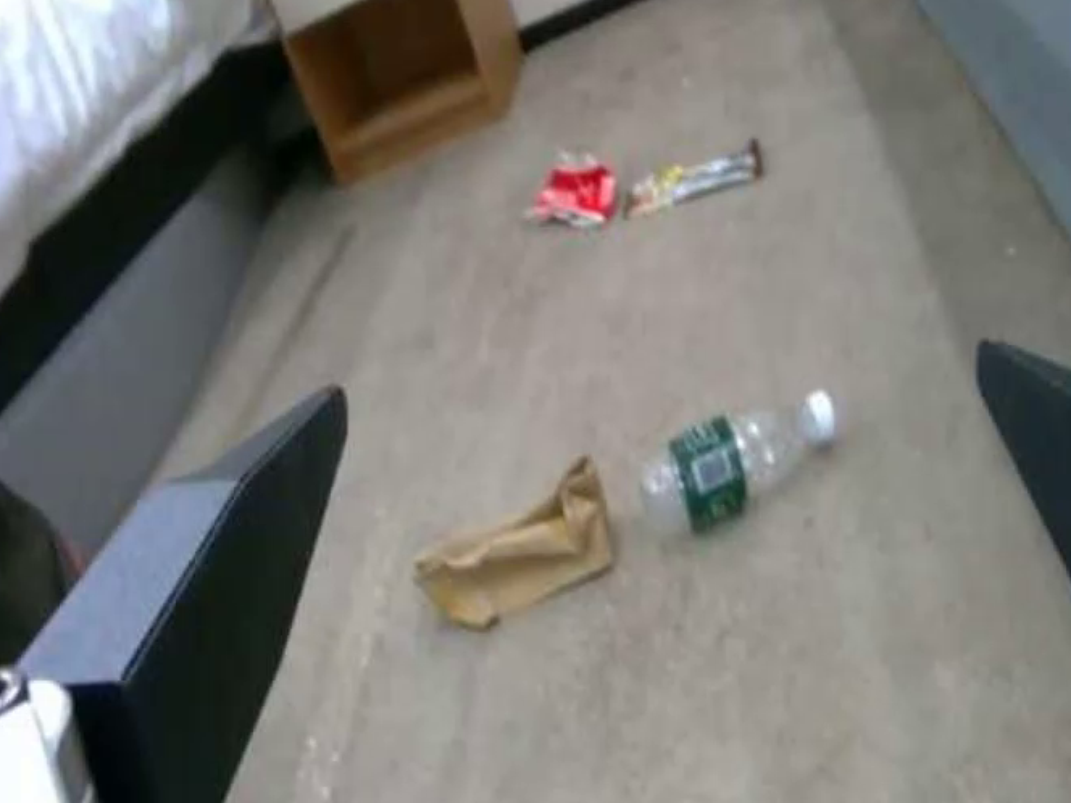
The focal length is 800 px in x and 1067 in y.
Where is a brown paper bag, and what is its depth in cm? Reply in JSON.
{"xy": [481, 578], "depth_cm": 72.5}
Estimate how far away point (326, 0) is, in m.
1.620
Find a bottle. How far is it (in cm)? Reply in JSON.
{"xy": [728, 461], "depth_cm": 68.3}
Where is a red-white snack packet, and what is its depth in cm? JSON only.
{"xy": [578, 195], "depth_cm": 123.8}
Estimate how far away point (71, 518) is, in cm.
105.4
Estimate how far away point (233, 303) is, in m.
1.529
